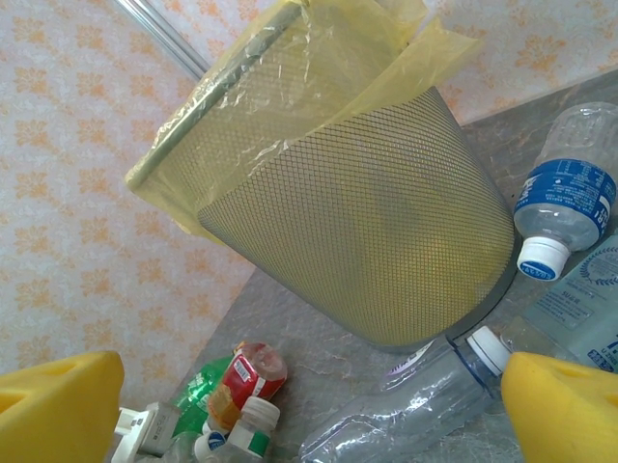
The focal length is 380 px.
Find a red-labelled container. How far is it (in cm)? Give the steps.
Location: (246, 376)
Endpoints: (223, 429), (271, 347)
Size in the image = sqrt((271 - 223)^2 + (429 - 347)^2) = 95 px
Physical size ≈ 10.7 cm
Depth = focal length * physical size / size in the image = 380 * 10.7 / 95 = 42.8 cm
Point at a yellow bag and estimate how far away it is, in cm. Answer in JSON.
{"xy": [280, 96], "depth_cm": 20.3}
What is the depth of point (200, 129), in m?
0.215
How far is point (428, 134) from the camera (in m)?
0.264
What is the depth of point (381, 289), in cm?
30.3
